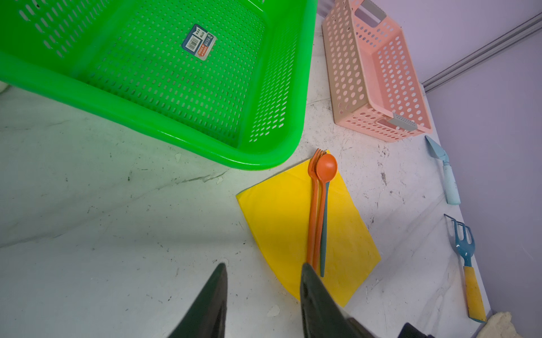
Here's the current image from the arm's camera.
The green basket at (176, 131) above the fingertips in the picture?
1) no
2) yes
2) yes

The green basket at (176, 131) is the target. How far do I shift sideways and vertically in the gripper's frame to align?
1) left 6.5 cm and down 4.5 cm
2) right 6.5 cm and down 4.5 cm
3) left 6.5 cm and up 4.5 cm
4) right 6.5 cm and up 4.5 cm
3) left 6.5 cm and up 4.5 cm

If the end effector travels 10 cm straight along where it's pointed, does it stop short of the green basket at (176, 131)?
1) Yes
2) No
2) No

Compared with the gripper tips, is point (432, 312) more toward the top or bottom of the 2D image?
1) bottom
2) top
1) bottom

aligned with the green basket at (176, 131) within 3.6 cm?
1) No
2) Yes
1) No

